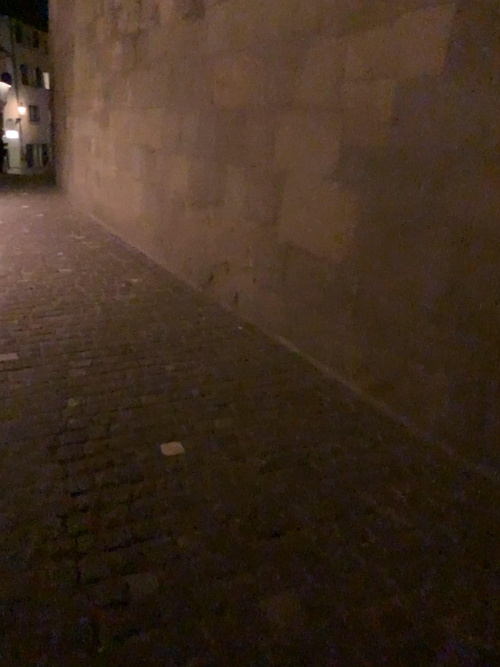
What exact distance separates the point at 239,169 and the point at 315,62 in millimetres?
997

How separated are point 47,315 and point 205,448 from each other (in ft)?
6.41

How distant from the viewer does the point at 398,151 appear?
2516 mm

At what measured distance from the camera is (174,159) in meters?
4.80

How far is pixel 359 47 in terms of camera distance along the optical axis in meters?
2.69

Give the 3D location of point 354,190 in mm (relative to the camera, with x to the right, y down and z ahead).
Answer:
(530, -685, 2789)

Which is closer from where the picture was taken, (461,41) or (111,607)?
(111,607)

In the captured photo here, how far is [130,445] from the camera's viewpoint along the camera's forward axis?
2318 mm

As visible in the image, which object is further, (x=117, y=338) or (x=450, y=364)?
(x=117, y=338)

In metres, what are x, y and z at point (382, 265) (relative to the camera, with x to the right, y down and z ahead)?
(0.64, -0.29, 2.67)

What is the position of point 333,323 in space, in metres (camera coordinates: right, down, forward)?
(0.46, -0.02, 3.03)

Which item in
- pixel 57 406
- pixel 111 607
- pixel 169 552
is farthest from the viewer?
pixel 57 406

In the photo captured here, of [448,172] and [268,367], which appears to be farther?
[268,367]

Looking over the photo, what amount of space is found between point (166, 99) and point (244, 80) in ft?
4.75

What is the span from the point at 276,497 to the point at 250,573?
37 centimetres

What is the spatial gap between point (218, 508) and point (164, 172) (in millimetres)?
3694

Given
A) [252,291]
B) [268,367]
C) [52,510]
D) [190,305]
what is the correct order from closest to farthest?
1. [52,510]
2. [268,367]
3. [252,291]
4. [190,305]

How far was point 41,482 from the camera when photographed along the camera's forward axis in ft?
6.82

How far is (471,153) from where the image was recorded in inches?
85.9

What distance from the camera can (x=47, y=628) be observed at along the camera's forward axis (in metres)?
1.50

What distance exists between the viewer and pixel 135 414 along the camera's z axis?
2.56 metres

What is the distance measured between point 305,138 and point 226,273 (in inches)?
50.5

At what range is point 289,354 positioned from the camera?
128 inches
